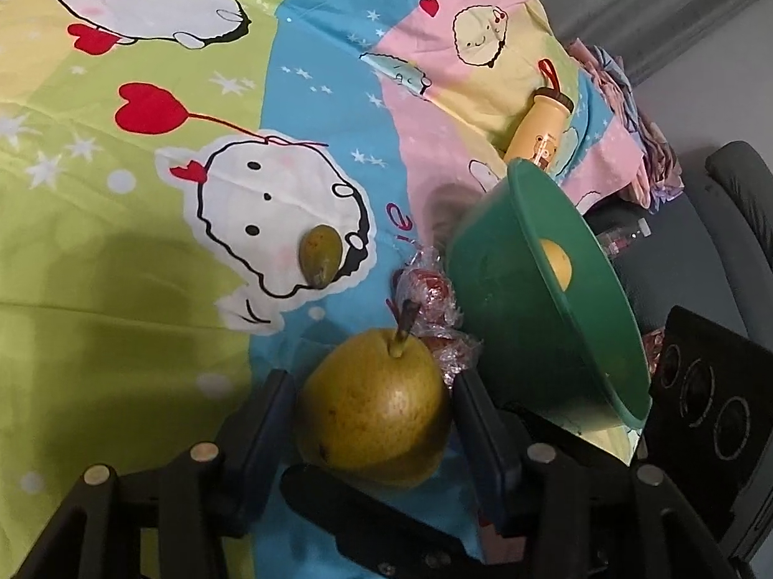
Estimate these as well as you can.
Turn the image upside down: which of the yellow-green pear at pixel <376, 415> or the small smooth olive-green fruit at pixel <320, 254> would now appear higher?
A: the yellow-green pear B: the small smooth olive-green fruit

A

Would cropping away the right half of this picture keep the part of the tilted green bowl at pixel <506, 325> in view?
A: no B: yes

A

